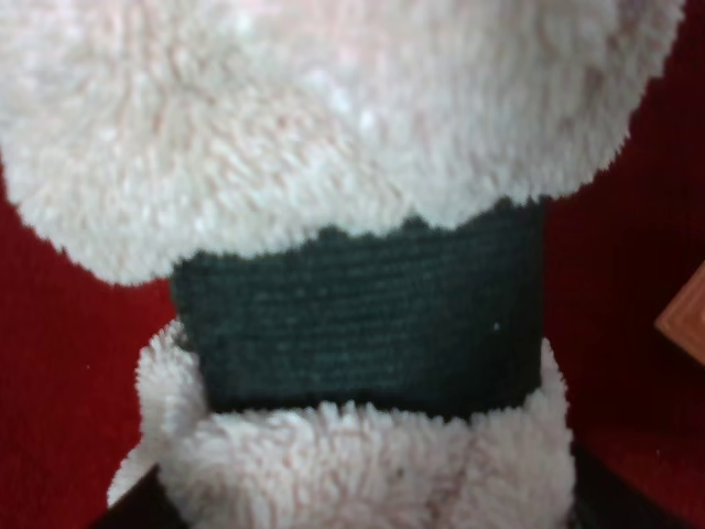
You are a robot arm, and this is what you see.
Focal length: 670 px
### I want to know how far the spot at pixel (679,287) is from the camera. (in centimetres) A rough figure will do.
Relative to the camera, the spot at pixel (679,287) sits at a depth of 19 centimetres.

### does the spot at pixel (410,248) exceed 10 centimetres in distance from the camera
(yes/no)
no

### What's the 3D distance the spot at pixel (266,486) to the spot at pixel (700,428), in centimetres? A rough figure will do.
Going straight from the spot at pixel (266,486) to the spot at pixel (700,428) covers 15 centimetres.

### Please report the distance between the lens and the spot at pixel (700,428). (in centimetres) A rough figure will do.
Seen from the camera, the spot at pixel (700,428) lies at a depth of 18 centimetres.

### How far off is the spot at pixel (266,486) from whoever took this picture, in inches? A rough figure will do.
Measured from the camera, the spot at pixel (266,486) is 3 inches away.

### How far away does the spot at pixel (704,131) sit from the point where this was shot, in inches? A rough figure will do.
Measured from the camera, the spot at pixel (704,131) is 7 inches away.

